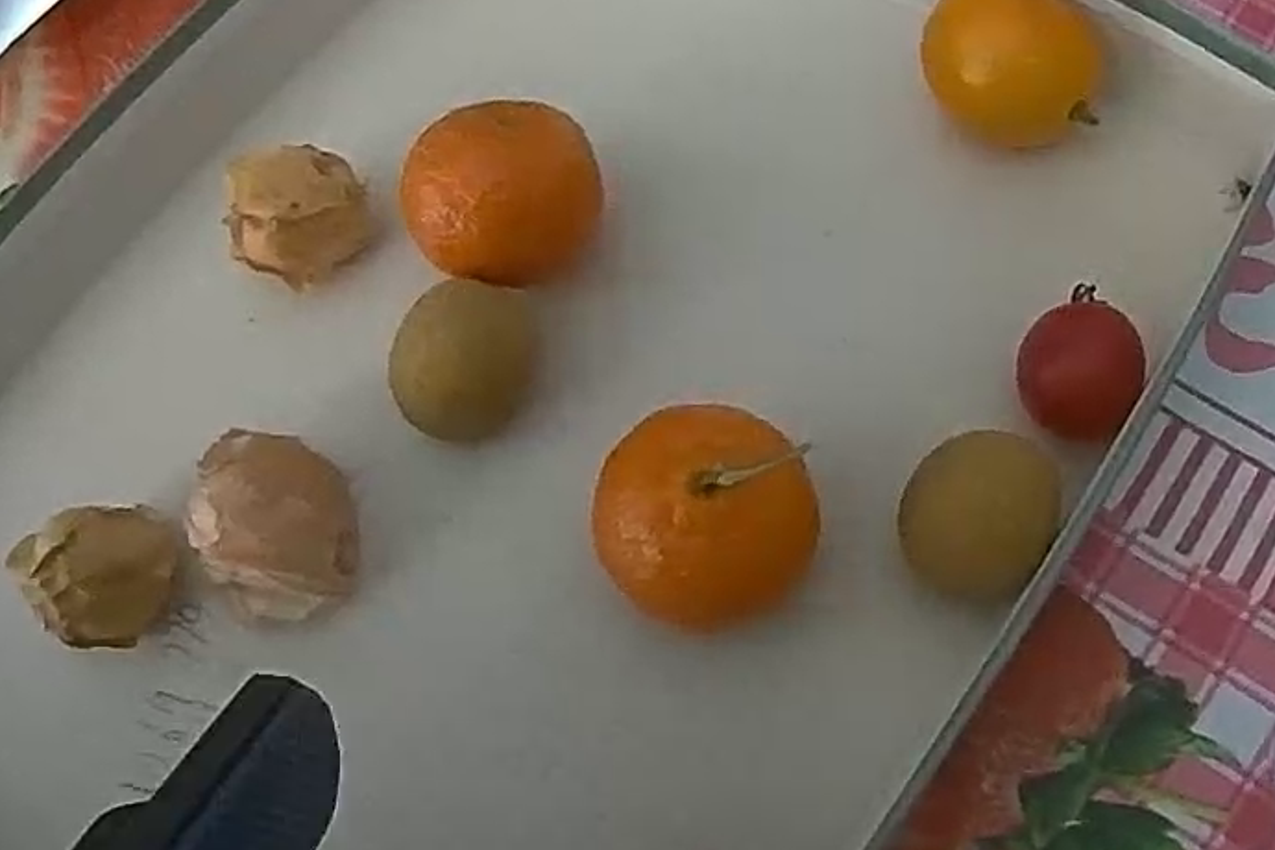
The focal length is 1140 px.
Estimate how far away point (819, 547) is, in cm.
19.5
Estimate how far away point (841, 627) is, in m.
0.188
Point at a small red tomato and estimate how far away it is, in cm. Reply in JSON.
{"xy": [1083, 366], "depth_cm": 19.1}
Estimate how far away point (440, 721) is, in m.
0.181
